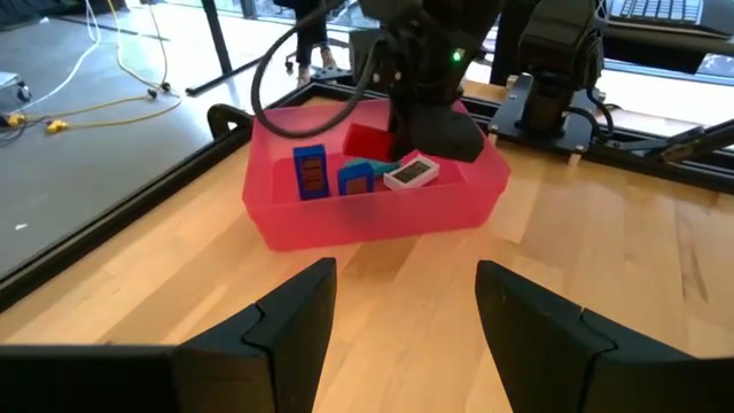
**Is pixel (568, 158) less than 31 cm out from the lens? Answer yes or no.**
No

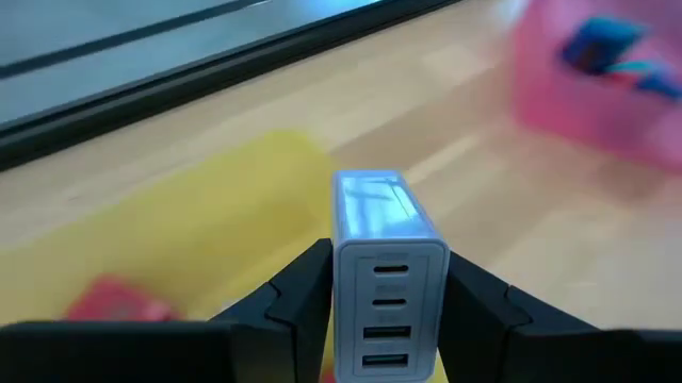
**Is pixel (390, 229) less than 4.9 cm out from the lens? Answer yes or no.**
No

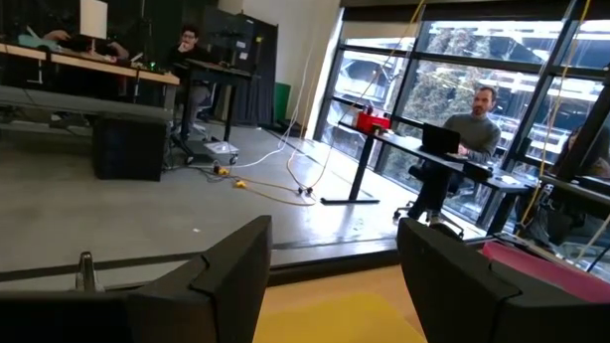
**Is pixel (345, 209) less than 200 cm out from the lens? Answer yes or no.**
No

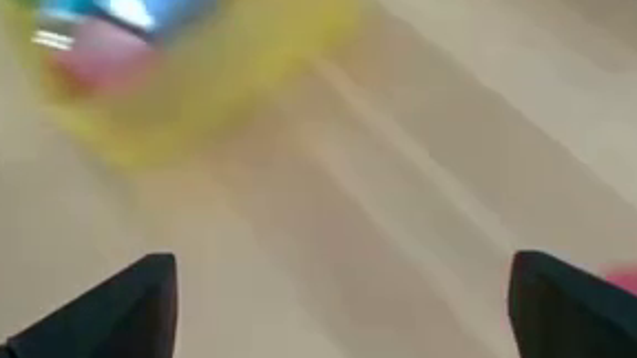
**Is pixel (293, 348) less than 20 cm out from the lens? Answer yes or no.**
No

